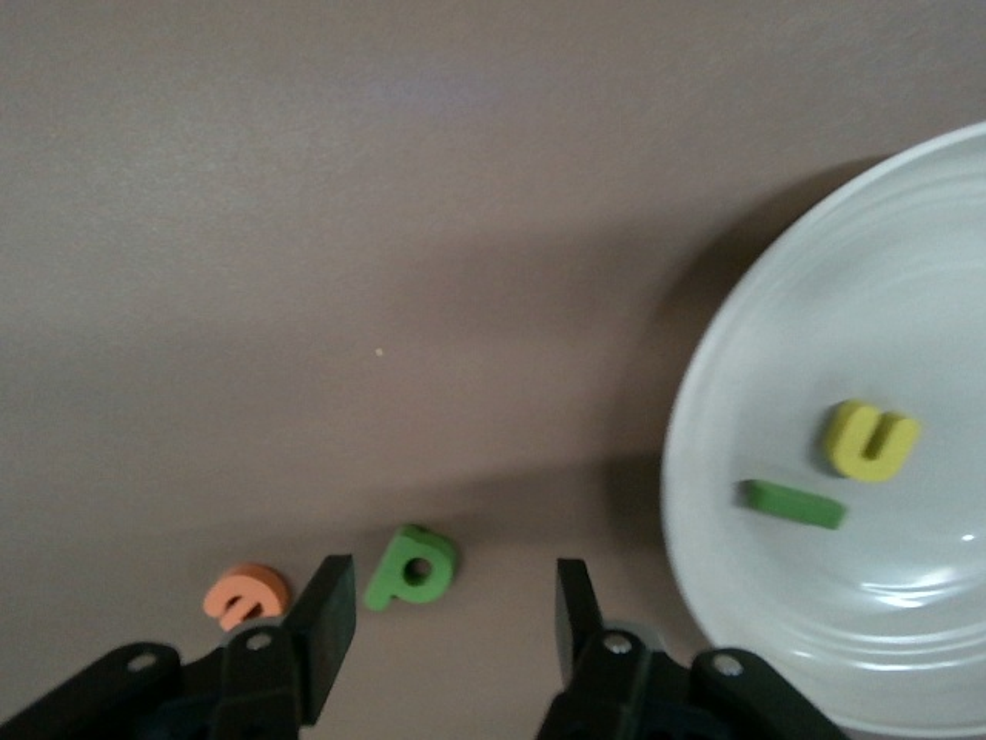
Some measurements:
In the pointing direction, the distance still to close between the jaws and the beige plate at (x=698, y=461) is 29 mm.
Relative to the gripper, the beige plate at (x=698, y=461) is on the right.
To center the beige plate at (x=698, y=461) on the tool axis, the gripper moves 75 mm right and 28 mm up.
